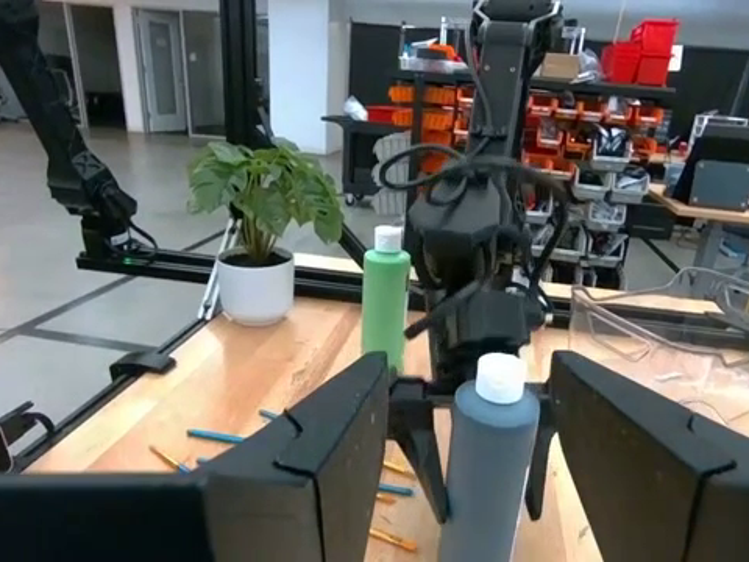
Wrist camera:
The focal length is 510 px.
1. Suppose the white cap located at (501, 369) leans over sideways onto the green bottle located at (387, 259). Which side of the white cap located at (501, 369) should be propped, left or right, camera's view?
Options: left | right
left
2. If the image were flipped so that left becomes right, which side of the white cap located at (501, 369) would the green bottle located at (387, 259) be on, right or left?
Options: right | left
right
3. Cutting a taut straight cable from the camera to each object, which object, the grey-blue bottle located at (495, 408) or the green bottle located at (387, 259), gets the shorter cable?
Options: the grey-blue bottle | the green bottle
the grey-blue bottle
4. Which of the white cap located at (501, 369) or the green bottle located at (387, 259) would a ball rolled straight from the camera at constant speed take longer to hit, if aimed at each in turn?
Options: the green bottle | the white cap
the green bottle
